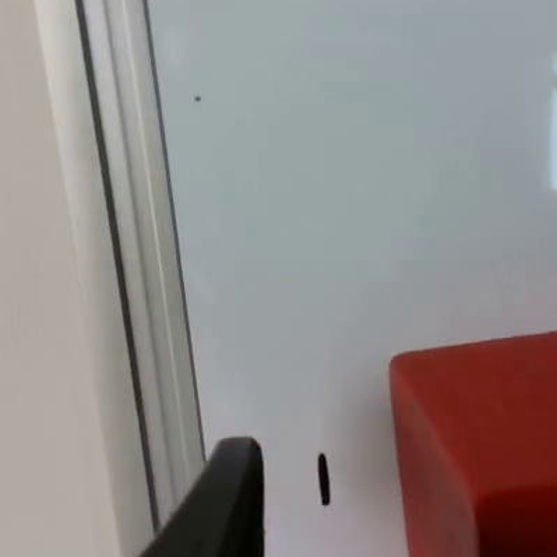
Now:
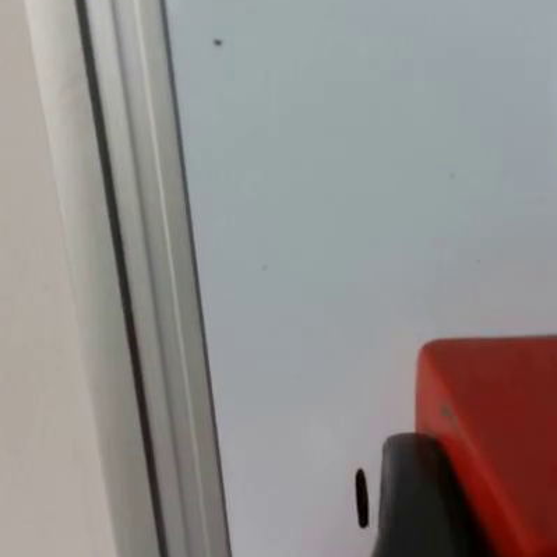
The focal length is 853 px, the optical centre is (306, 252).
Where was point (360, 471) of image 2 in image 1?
[322, 455]
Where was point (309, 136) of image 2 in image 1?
[273, 174]
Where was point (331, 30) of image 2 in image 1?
[290, 89]
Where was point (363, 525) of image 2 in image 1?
[326, 502]
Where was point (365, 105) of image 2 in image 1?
[319, 149]
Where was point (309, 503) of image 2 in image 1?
[279, 488]
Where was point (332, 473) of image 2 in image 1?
[299, 462]
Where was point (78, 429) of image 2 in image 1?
[82, 424]
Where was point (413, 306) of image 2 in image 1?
[364, 316]
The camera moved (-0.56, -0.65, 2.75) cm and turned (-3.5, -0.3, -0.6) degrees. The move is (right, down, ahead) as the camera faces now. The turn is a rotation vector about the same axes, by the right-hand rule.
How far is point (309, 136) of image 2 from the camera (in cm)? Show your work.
In image 1: (273, 174)
Lens distortion: small
With the camera's turn undone = (273, 174) rotated by (3.5, 0.3, 0.6) degrees = (278, 121)
Disparity in x = 278 - 309 = -31 px
Pixels from centre = 278 - 306 = -28 px
Depth = (focal length * move right - pixels from centre * move ahead) / disparity = (853 * (-0.56) - (-28) * 2.75) / (-31) = (-477.68 - (-77)) / (-31) = -400.68 / (-31) = 12.9 cm
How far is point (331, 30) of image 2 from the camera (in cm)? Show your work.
In image 1: (290, 89)
Lens distortion: small
With the camera's turn undone = (290, 89) rotated by (3.5, 0.3, 0.6) degrees = (296, 34)
Disparity in x = 296 - 331 = -35 px
Pixels from centre = 296 - 306 = -10 px
Depth = (focal length * move right - pixels from centre * move ahead) / disparity = (853 * (-0.56) - (-10) * 2.75) / (-35) = (-477.68 - (-27.5)) / (-35) = -450.18 / (-35) = 12.9 cm
